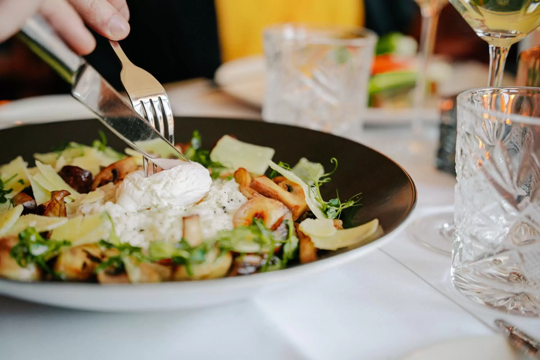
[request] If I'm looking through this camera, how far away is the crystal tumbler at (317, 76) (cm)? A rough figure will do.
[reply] 66
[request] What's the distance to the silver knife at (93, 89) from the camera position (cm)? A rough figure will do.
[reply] 39
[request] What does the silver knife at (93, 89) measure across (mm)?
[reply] 17
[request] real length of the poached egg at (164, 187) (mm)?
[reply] 53
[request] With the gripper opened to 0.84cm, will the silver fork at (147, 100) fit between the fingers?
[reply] No.
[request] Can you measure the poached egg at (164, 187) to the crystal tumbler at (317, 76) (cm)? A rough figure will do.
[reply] 29
